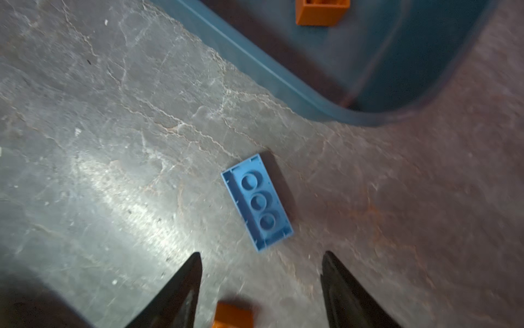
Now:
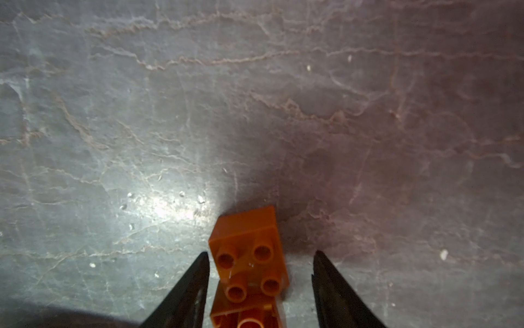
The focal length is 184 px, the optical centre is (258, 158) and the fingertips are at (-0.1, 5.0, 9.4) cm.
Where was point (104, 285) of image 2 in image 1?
[109, 300]
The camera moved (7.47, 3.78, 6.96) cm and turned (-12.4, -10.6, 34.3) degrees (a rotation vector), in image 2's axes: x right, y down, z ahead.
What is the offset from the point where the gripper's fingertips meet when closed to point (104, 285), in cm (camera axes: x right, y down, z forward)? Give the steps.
In image 1: (109, 300)
Lens distortion: small
With the camera's turn undone = (109, 300) rotated by (12.4, 10.6, -34.3) degrees = (243, 275)
Parallax in x = 243 - 104 = 139 px
Pixels from centre = 243 - 258 = -15 px
Depth = (focal length · move right - pixels from centre · move ahead) / parallax = (184 · 7.47 - (-15) · 6.96) / 139 = (1374.48 - (-104.4)) / 139 = 1478.88 / 139 = 10.6 cm
Right of the camera ≈ -8.9 cm
Down from the camera ≈ 6.8 cm
From the fingertips = (right, down, depth) - fingertips = (-8.9, 6.8, 10.6) - (-0.1, 5.0, 9.4) = (-8.8, 1.8, 1.2) cm
Between the fingers? no
